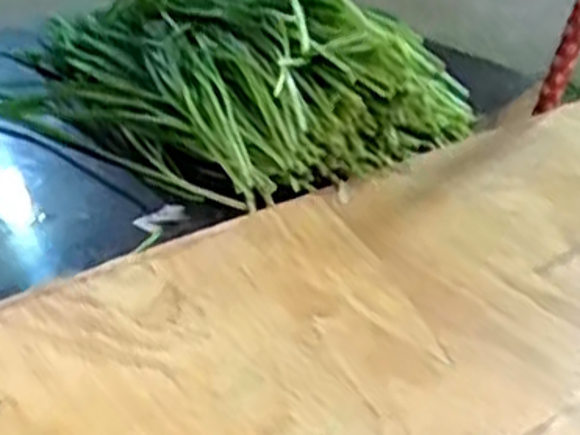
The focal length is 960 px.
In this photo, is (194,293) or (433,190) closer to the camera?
(194,293)

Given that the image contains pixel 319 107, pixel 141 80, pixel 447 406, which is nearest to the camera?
pixel 447 406

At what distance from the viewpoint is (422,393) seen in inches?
23.83

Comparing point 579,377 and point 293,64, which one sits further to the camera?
point 293,64

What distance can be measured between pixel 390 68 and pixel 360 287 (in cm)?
21.1

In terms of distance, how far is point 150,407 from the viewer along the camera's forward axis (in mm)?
576

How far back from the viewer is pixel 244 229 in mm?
752

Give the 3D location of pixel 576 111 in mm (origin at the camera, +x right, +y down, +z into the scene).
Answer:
(302, -111, 1009)

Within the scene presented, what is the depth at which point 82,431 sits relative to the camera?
558 millimetres

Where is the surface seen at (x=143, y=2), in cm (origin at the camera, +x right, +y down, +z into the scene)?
(-15.8, -23.2, 104.6)

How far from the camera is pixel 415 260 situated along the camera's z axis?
0.742 metres

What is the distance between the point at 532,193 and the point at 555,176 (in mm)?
58

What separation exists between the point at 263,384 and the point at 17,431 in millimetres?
149

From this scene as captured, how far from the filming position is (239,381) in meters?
0.604

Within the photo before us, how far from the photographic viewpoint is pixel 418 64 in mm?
841

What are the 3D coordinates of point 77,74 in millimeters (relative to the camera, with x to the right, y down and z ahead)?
(-219, -147, 998)

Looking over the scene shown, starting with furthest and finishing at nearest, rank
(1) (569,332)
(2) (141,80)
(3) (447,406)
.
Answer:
(2) (141,80) > (1) (569,332) > (3) (447,406)

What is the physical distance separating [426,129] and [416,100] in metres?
0.053

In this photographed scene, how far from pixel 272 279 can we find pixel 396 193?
0.600 feet

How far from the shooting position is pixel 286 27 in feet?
2.755

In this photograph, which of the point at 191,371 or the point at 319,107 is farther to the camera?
the point at 319,107

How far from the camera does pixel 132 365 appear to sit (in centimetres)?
61.0

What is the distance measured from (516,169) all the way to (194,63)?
307mm
